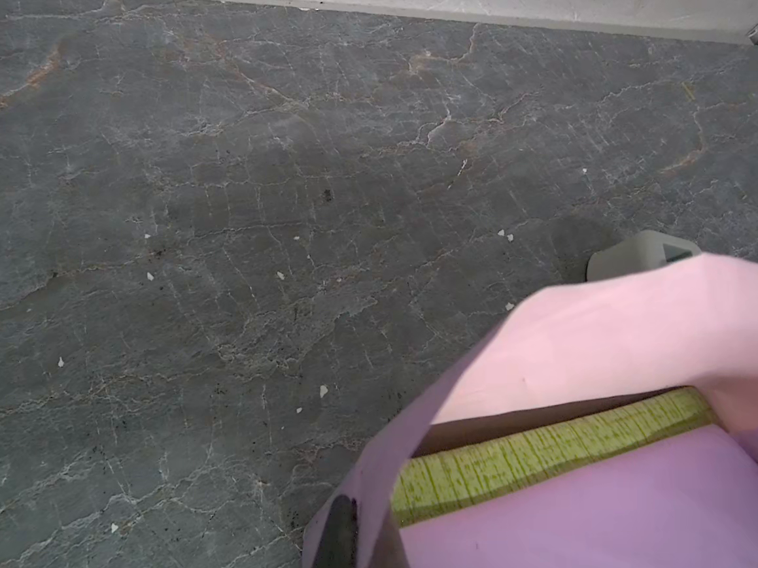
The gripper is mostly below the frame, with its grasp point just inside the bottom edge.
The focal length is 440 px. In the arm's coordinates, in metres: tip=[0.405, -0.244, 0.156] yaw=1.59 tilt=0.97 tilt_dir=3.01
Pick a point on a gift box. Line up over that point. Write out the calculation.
Gift box: at (637, 544)
Spot straight below the gripper: (293, 528)
Error right in the image ≈ 0.073 m
Error up in the image ≈ -0.003 m
Image right, in the arm's axes = (cos(yaw), sin(yaw)) = (cos(1.59), sin(1.59)) = (-0.019, 1.000)
Image up, in the arm's axes = (-sin(yaw), cos(yaw)) = (-1.000, -0.019)
Move = error right * image right + error up * image up = 0.073 * (-0.019, 1.000) + (-0.003) * (-1.000, -0.019) = (0.002, 0.073) m
Target = tip + move = (0.405, -0.244) + (0.002, 0.073) = (0.407, -0.171) m
Distance to move = sqrt(0.002^2 + 0.073^2) = 0.073 m
Lined up before the move (within 0.02 m)? 0.073 >= 0.02, so no
